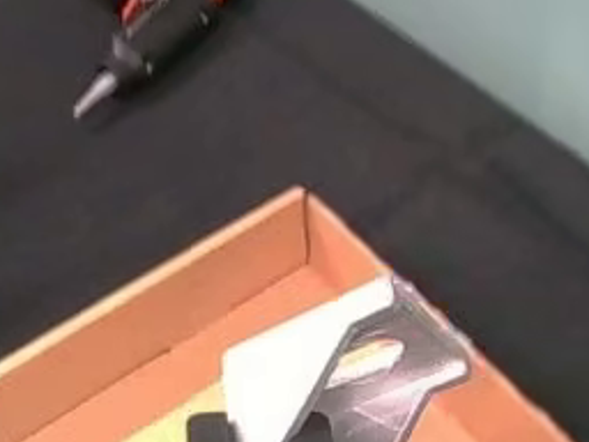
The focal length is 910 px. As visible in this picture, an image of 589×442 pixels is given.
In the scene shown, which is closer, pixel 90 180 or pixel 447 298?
pixel 447 298

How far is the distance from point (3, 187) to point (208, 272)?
12.3 centimetres

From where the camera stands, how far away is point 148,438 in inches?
12.51

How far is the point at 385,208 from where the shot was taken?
0.376m

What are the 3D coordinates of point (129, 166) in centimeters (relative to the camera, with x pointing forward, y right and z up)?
(39.8, -7.3, 2.4)

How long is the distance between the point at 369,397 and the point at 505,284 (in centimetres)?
19.6

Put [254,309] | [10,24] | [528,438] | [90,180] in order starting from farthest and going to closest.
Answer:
[10,24] → [90,180] → [254,309] → [528,438]

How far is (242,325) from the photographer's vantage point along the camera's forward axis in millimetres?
344

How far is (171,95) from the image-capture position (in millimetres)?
426

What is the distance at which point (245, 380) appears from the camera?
6.27 inches

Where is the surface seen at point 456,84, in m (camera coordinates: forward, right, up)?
(0.418, 0.073, 0.063)

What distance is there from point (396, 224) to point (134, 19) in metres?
0.162

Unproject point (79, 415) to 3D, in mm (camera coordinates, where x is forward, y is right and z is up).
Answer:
(321, -76, -68)

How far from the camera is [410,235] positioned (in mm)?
367

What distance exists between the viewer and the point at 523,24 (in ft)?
2.524

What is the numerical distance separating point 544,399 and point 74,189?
0.670 feet

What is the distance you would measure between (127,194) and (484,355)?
15.9 centimetres

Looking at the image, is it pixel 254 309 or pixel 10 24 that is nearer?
pixel 254 309

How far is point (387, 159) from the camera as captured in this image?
0.392 meters

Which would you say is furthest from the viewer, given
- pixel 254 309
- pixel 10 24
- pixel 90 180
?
pixel 10 24

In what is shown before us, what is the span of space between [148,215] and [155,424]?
95 mm

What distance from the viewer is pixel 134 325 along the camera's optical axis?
12.50 inches
